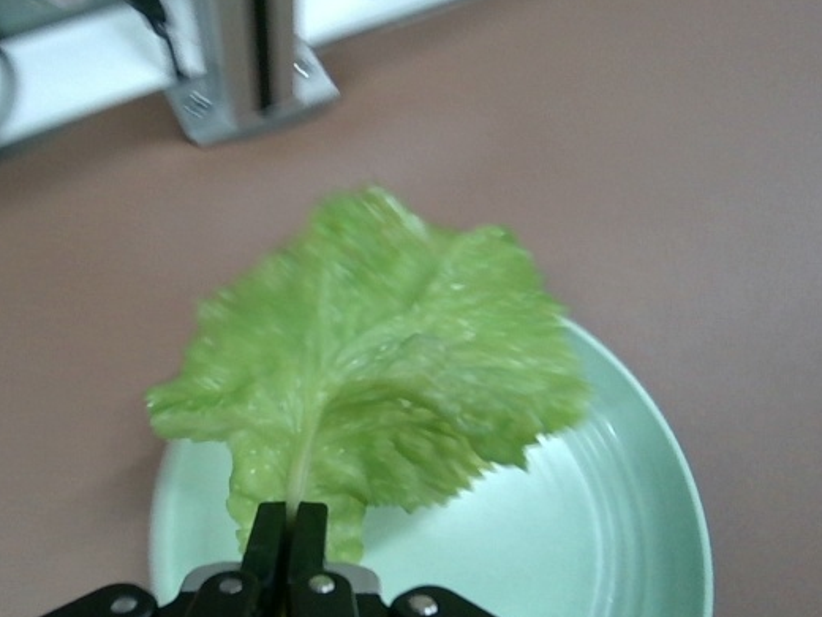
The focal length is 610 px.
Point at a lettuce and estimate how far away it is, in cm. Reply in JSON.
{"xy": [389, 359], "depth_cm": 17.4}
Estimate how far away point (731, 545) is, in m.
0.243
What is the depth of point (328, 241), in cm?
18.9
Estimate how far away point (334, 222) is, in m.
0.192
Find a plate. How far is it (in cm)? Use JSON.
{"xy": [585, 546], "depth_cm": 23.3}
